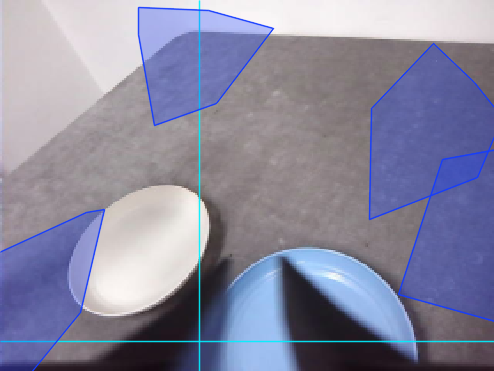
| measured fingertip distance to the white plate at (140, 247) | 0.41 metres |
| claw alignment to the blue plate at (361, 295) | 0.11 metres to the right, then 0.17 metres down |
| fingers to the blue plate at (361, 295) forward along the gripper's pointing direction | 0.19 metres |
